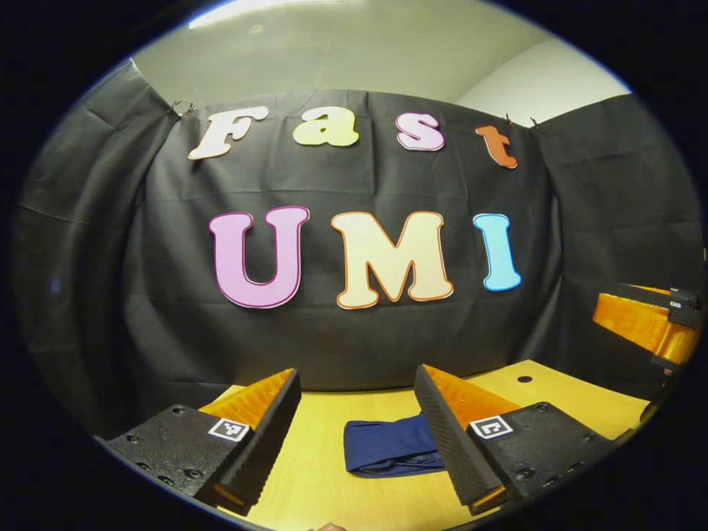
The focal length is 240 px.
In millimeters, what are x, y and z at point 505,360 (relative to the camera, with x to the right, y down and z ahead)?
(572, 404, 690)

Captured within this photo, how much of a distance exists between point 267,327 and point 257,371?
17.9cm

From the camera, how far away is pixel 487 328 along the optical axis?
2.237 feet

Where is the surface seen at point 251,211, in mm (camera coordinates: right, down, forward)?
(-305, -184, 638)

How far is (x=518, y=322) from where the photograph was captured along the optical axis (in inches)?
27.42

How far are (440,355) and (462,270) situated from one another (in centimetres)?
31.5

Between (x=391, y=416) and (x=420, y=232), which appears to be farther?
(x=420, y=232)

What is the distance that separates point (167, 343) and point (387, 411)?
745 millimetres

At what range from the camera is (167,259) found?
0.59m

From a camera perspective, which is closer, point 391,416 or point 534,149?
point 391,416

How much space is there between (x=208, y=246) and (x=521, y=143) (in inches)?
56.60

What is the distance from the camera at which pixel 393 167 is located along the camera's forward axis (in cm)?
71.7

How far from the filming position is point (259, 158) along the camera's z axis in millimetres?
660

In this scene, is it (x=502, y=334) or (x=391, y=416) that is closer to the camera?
(x=391, y=416)

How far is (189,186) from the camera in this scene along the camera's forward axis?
2.023 feet

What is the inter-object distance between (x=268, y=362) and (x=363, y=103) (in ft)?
3.60

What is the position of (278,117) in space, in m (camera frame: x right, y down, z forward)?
(-0.282, -0.625, 0.683)

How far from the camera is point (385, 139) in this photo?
0.72m

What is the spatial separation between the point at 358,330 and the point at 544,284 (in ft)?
2.49

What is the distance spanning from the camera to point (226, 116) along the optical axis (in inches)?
26.29

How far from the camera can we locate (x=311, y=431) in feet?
1.45
